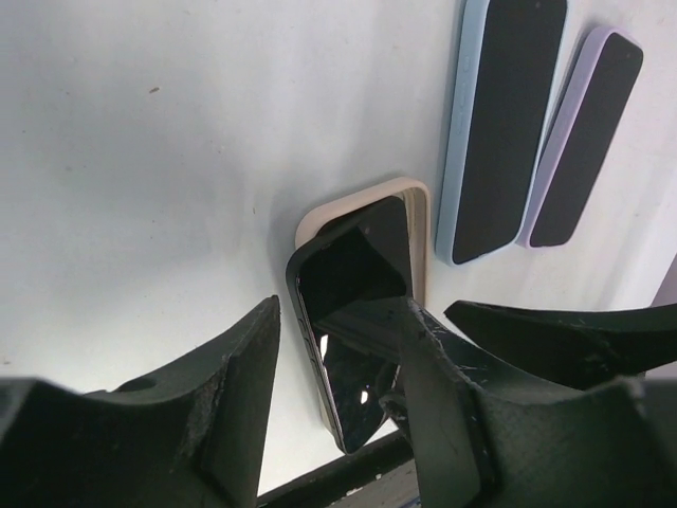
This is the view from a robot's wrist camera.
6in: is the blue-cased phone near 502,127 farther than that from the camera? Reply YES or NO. YES
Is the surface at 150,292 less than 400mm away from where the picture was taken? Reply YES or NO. YES
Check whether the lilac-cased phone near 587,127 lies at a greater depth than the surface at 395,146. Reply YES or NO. YES
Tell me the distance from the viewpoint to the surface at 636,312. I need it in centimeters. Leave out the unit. 19.3
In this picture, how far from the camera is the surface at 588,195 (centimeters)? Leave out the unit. 32.8
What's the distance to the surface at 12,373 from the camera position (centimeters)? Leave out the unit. 13.4
